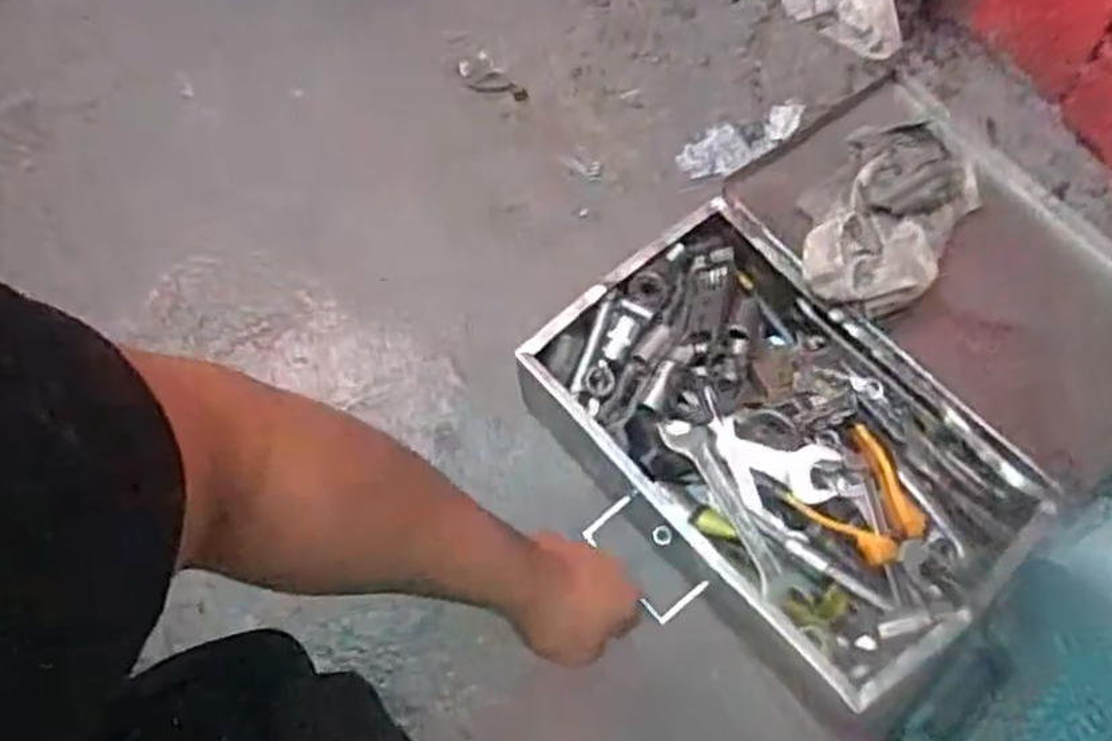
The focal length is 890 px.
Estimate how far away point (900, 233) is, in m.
0.74
